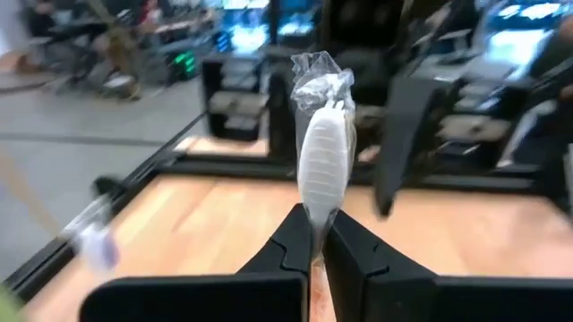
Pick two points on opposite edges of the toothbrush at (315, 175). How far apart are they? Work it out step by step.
True size: about 1.6 cm
Edges: (297, 173), (347, 180)
Apparent size = sqrt((347 - 297)^2 + (180 - 173)^2) = 50 px
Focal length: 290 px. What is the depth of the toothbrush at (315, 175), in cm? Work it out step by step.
Depth = focal length * true size / apparent size = 290 * 1.6 / 50 = 9.3 cm
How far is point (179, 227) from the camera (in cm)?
45.5
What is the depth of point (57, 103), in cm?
388.4
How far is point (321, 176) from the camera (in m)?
0.090
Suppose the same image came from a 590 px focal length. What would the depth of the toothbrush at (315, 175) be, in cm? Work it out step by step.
Depth = focal length * true size / apparent size = 590 * 1.6 / 50 = 18.9 cm
